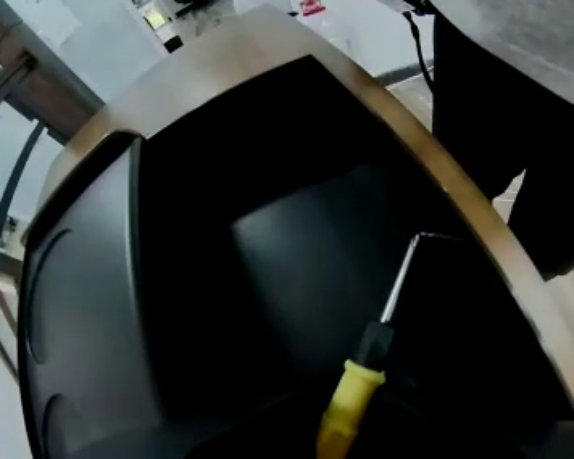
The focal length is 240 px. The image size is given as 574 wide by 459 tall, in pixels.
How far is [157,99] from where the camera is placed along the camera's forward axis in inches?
12.86

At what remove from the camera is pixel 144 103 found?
341 mm

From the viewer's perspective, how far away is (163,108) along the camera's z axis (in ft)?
0.99

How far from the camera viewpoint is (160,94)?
1.083ft
